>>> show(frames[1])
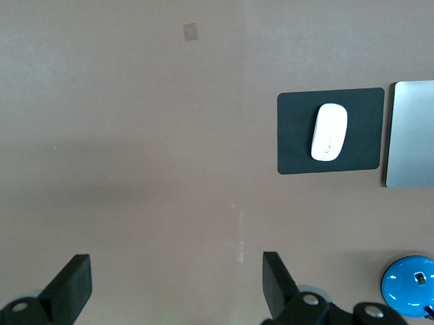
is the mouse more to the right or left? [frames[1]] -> right
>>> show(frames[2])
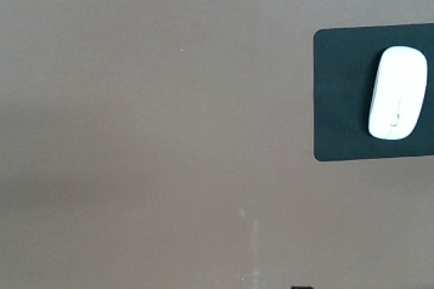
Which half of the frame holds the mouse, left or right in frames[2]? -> right
